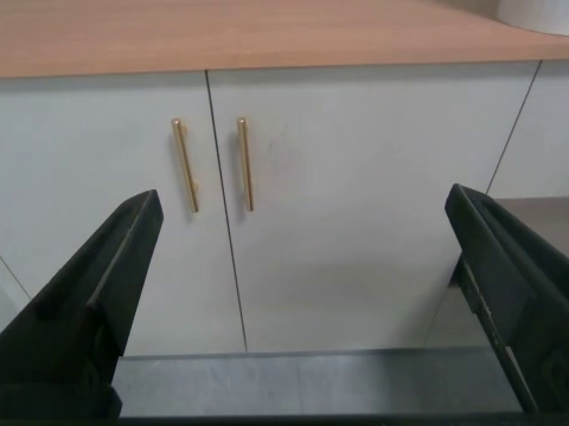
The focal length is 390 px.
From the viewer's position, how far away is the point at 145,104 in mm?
468

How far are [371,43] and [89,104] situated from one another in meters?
0.346

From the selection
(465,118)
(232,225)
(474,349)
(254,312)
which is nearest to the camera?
(465,118)

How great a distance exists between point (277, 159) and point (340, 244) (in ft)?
0.674

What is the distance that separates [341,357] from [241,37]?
0.817 meters

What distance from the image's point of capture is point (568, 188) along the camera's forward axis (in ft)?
2.006

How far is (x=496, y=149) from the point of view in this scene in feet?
1.809

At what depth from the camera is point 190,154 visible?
0.520 m

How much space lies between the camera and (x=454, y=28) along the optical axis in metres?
0.517

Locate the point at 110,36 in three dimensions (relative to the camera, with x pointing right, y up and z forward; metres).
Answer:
(-0.223, 0.227, 0.492)

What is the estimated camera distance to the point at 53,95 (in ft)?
1.480

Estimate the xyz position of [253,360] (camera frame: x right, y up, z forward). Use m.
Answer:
(-0.082, -0.384, 0.999)

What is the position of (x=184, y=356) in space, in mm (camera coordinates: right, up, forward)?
(-262, -376, 998)

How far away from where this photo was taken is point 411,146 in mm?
536

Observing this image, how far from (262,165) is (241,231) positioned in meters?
0.135

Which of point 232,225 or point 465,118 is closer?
point 465,118

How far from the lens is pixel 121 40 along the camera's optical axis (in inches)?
18.78

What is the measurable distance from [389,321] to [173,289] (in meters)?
0.454

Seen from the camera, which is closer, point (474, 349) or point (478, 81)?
point (478, 81)

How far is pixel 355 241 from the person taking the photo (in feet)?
2.154

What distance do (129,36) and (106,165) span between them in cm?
17.0

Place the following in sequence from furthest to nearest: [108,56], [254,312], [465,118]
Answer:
1. [254,312]
2. [465,118]
3. [108,56]
